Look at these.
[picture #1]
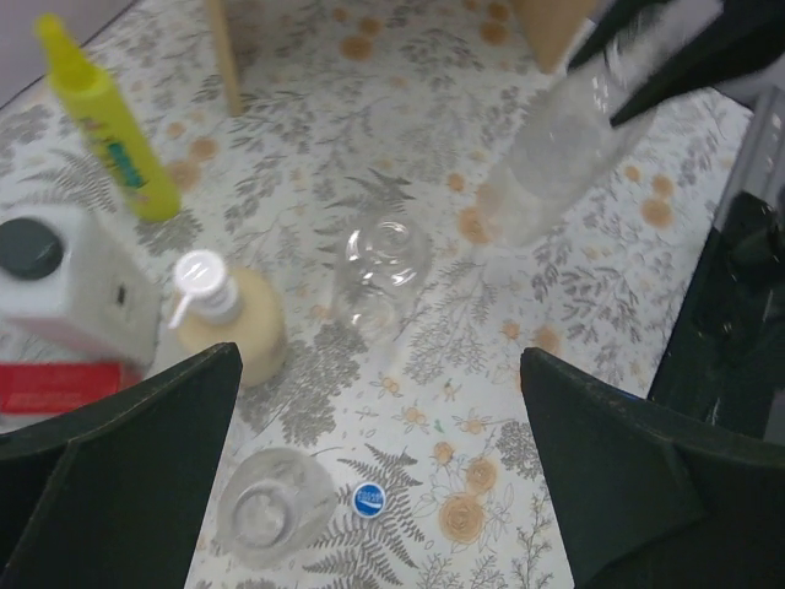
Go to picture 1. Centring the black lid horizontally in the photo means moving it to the right.
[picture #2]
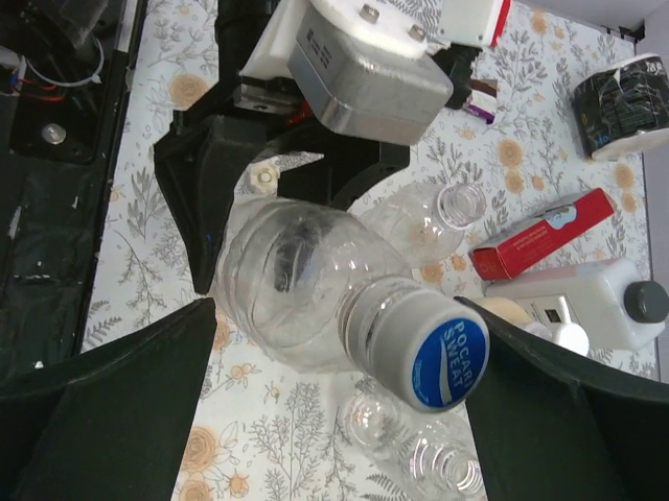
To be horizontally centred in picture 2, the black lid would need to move left.
